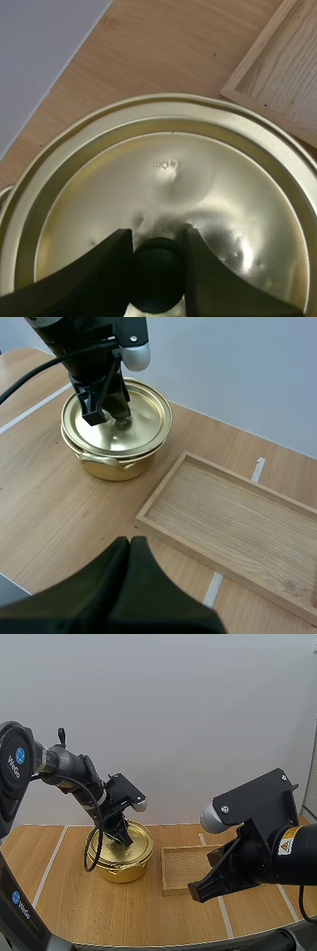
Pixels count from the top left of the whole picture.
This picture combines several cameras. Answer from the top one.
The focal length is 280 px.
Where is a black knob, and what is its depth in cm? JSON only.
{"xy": [157, 280], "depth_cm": 11.5}
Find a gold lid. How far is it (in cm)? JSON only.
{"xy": [190, 179], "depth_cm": 14.0}
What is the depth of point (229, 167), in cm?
13.9
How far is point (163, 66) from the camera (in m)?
0.24
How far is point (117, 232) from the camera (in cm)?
12.1
